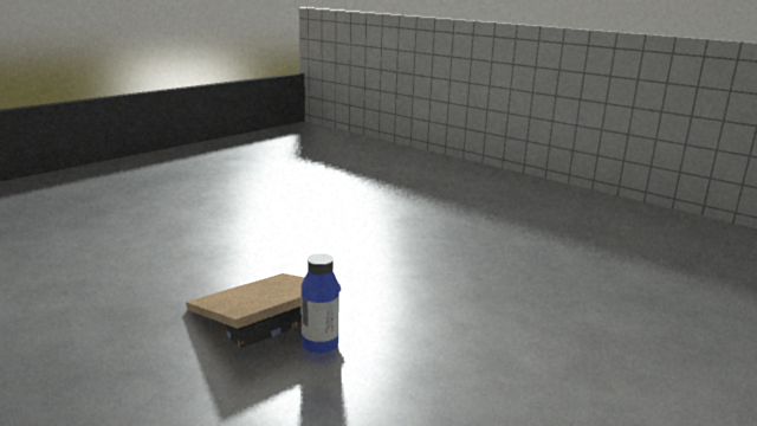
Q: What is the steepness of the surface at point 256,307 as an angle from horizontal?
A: 14°.
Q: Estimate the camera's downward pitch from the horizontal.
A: 21°.
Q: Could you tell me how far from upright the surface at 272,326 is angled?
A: 1°.
